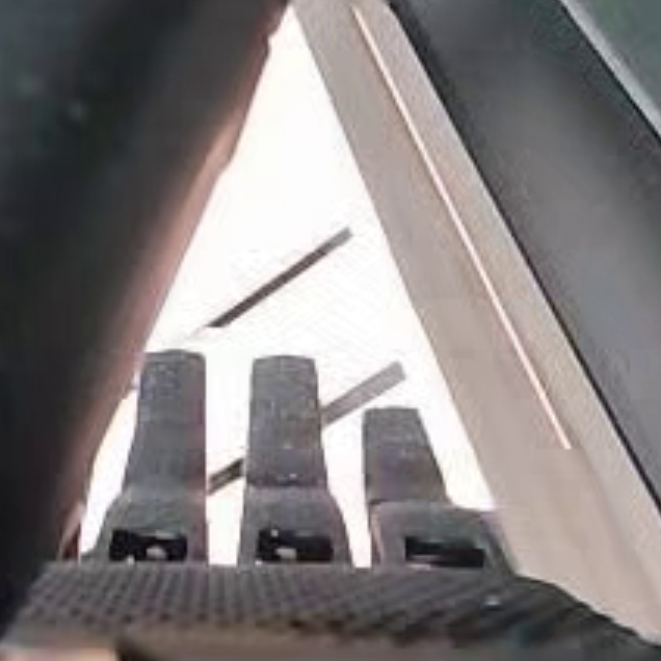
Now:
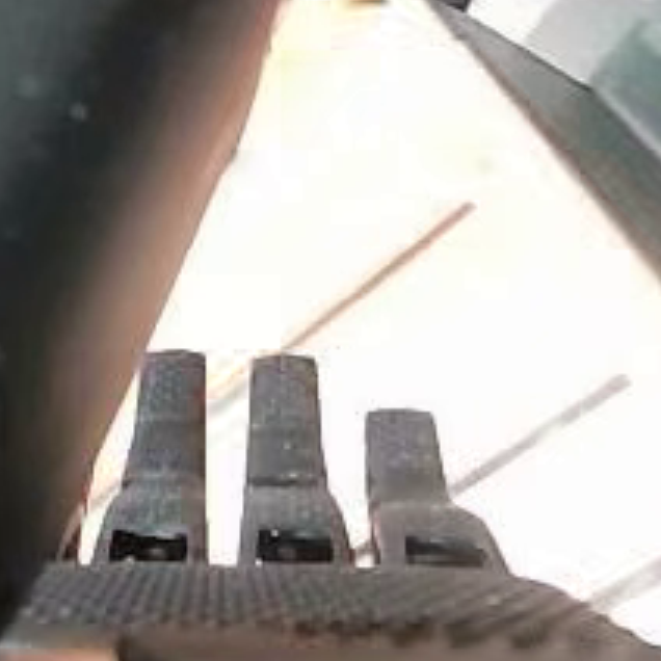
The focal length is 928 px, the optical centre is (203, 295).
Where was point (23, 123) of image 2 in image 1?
on the gripper
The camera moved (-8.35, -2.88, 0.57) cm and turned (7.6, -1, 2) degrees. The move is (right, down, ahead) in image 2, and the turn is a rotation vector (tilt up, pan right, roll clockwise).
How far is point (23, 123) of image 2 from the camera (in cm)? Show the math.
In image 1: it moves with the camera, so can't triangulate
Estimated depth: about 6.0 cm
